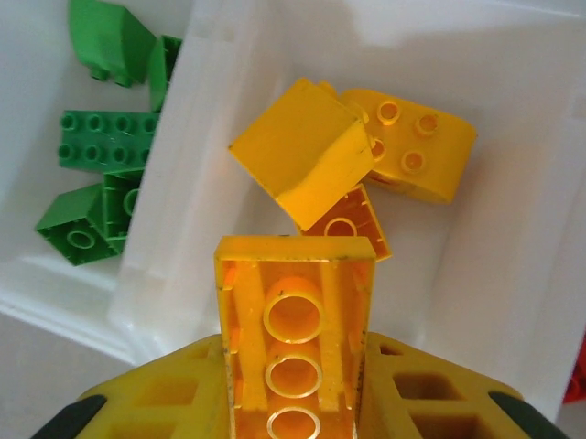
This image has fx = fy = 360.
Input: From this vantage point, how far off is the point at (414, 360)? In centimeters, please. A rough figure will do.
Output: It's roughly 7cm from the lens.
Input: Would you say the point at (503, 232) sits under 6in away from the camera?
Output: Yes.
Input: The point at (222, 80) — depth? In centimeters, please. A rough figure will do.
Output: Depth: 12cm.
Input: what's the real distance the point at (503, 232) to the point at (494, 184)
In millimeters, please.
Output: Close to 27mm.
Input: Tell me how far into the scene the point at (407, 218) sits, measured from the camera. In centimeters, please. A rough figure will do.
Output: 18cm, roughly.
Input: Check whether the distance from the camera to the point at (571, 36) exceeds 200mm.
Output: No.
